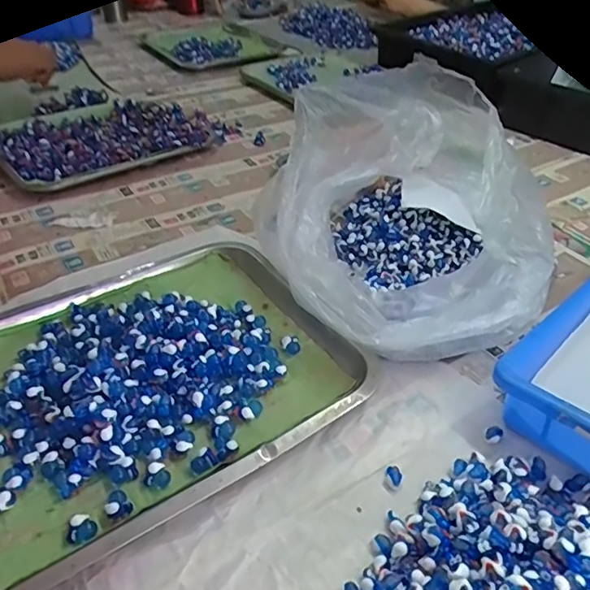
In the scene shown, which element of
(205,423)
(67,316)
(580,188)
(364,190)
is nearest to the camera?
(205,423)

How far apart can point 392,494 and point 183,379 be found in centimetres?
18.6

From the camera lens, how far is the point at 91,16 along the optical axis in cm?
128.1

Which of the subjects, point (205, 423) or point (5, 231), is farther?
point (5, 231)

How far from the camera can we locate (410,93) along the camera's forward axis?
0.60 m

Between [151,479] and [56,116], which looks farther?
[56,116]

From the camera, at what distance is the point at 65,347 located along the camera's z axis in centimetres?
46.9

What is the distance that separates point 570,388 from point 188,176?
1.782ft

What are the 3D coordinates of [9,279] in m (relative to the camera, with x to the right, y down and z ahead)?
(-0.312, -0.017, 0.580)

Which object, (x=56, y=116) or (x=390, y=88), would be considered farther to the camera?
(x=56, y=116)

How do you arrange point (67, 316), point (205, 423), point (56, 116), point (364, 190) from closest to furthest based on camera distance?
point (205, 423) → point (67, 316) → point (364, 190) → point (56, 116)

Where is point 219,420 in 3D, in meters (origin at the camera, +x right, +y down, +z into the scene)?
(-0.060, 0.099, 0.417)

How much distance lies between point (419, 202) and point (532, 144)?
0.35m

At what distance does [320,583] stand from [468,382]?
21.7 cm

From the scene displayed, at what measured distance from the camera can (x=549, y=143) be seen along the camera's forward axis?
847 mm

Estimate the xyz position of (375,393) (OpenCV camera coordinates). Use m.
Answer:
(0.069, 0.084, 0.451)

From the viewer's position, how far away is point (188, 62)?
42.67 inches

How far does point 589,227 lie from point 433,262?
0.25 metres

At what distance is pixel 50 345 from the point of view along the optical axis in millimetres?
468

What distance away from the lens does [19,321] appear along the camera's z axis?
504 mm

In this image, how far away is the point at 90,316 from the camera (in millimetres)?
501

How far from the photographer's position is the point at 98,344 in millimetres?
466

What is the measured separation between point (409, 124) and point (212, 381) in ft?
1.12
